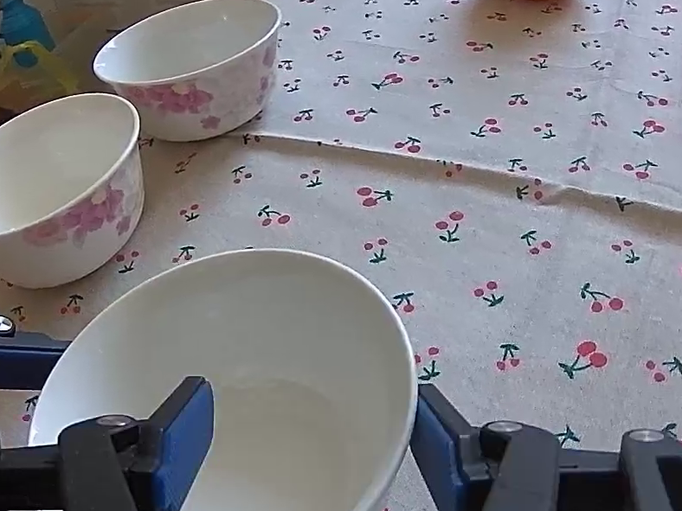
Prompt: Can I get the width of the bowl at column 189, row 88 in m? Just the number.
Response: 0.087

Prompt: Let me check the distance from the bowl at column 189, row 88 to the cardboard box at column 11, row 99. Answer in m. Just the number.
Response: 0.879

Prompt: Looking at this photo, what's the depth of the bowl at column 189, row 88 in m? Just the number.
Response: 0.312

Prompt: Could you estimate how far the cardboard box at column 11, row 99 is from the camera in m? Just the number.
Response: 1.035

